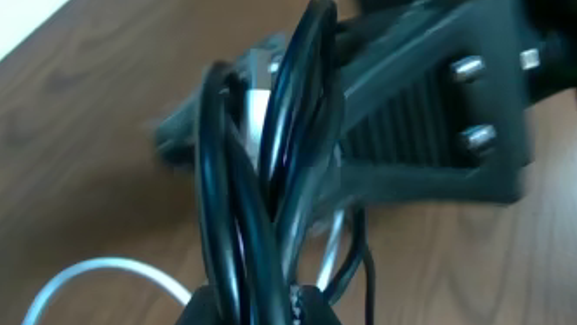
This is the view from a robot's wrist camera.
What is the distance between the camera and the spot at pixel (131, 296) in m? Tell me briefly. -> Looks like 0.469 m.
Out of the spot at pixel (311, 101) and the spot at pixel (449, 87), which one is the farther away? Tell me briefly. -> The more distant is the spot at pixel (449, 87).
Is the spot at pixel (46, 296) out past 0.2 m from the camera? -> yes
